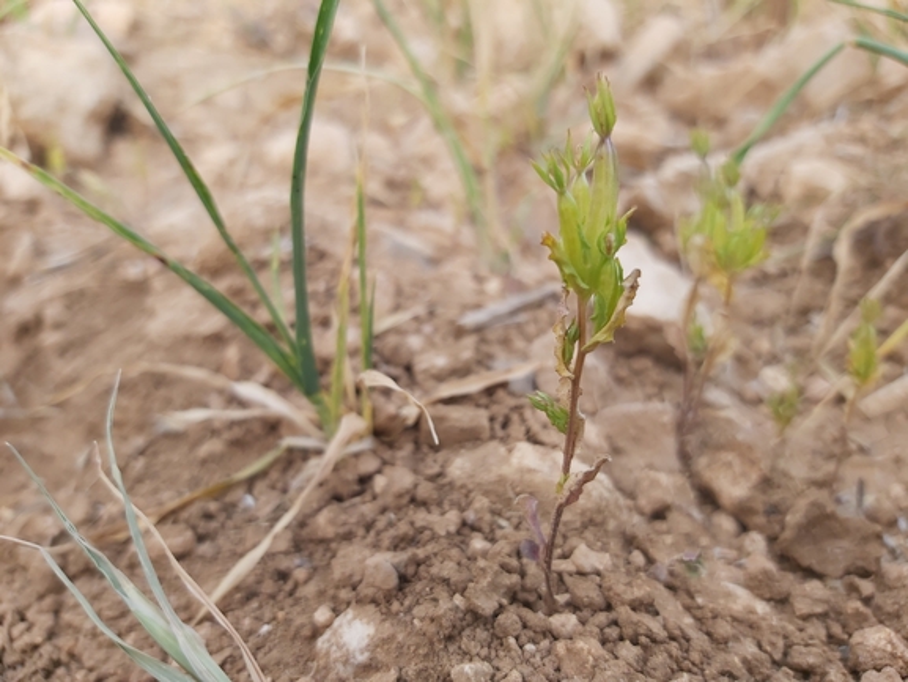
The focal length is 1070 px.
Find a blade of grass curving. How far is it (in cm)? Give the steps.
Position in the image: (299, 68)
Opposite edges: (186, 106), (409, 84)
Apparent size = √((409 - 186)² + (106 - 84)²) = 224 px
Physical size ≈ 4.7 cm
Distance from the camera = focal length · physical size / apparent size = 1070 · 4.7 / 224 = 22.5 cm
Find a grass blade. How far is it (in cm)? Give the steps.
Position in the image: (150, 574)
Opposite edges: (118, 375), (206, 681)
Apparent size = √((206 - 118)² + (681 - 375)²) = 318 px
Physical size ≈ 4.5 cm
Distance from the camera = focal length · physical size / apparent size = 1070 · 4.5 / 318 = 15.1 cm
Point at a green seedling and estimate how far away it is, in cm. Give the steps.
Position in the image: (587, 300)
Opposite edges: (549, 607), (601, 77)
Apparent size = √((601 - 549)² + (607 - 77)²) = 533 px
Physical size ≈ 7.1 cm
Distance from the camera = focal length · physical size / apparent size = 1070 · 7.1 / 533 = 14.3 cm
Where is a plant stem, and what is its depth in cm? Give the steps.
Position in the image: (568, 448)
Opposite edges: (546, 608), (584, 296)
Apparent size = √((584 - 546)² + (608 - 296)²) = 314 px
Physical size ≈ 4.6 cm
Distance from the camera = focal length · physical size / apparent size = 1070 · 4.6 / 314 = 15.7 cm
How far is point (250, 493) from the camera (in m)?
0.203
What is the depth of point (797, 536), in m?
0.188
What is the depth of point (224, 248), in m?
0.251
